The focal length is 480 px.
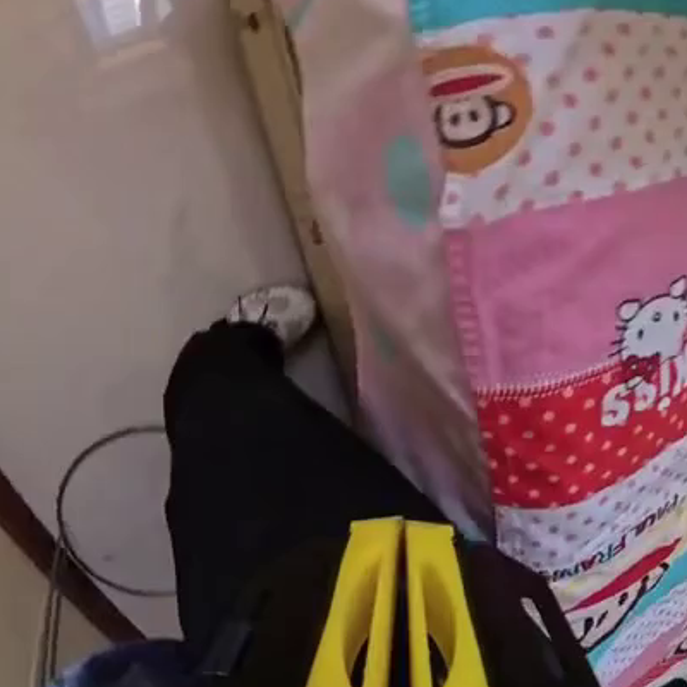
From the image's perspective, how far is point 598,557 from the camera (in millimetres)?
345

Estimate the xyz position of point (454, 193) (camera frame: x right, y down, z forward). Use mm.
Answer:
(55, -82, 256)

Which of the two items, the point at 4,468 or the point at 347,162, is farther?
the point at 4,468

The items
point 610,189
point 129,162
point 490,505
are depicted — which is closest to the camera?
point 610,189

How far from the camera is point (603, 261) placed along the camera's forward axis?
0.264 meters

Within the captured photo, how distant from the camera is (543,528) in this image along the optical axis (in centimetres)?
32.6

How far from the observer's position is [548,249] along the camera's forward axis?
260 mm

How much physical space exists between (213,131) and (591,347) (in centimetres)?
64.1

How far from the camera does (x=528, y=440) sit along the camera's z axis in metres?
0.307

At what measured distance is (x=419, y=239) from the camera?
1.018 ft

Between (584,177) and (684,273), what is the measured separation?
112mm

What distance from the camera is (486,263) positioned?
0.879ft

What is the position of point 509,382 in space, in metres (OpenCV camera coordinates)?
(0.103, 0.020, 0.295)

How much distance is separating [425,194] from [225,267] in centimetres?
52.9

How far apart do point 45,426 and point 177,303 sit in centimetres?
30.5

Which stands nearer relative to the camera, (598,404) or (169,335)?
(598,404)

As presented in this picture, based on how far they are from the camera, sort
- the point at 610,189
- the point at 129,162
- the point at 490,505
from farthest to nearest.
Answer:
1. the point at 129,162
2. the point at 490,505
3. the point at 610,189

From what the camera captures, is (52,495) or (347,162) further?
(52,495)

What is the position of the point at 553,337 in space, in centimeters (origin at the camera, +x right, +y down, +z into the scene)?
(12.3, -0.9, 27.8)

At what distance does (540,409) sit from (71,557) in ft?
2.927

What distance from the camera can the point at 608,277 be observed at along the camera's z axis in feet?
0.881

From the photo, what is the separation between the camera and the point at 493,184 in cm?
24.7

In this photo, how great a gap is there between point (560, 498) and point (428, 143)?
25.1 centimetres
